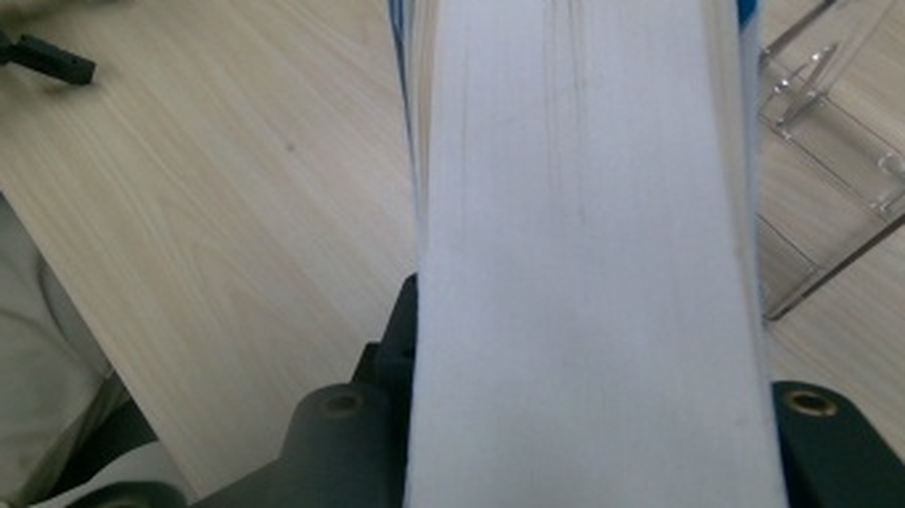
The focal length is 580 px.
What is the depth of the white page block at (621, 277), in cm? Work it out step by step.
Actual size ≈ 4.4 cm
Edges: (419, 279), (755, 276)
Size in pixels = √((755 − 419)² + (279 − 276)²) = 336 px
Depth = focal length × actual size ÷ size in pixels = 580 × 4.4 ÷ 336 = 7.6 cm
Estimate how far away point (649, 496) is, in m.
0.065
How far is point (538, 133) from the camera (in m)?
0.081
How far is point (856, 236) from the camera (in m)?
0.323
